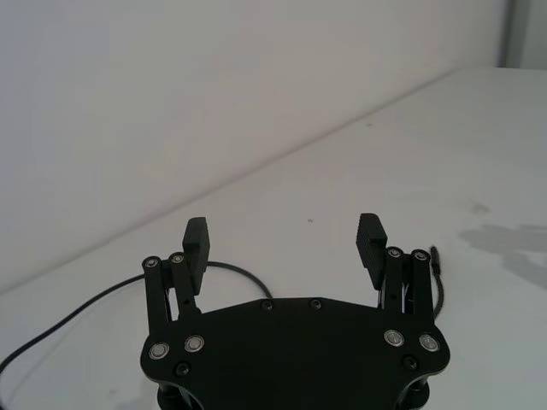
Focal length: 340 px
Estimate the distance between the camera and point (99, 123). I need it in centimetres. Format: JSON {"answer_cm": 38.2}
Is it point (284, 259) or point (482, 237) that's closer to the camera? Format: JSON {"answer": "point (482, 237)"}
What distance separates point (467, 90) from the camera in centimetres? Format: JSON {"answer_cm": 60.0}
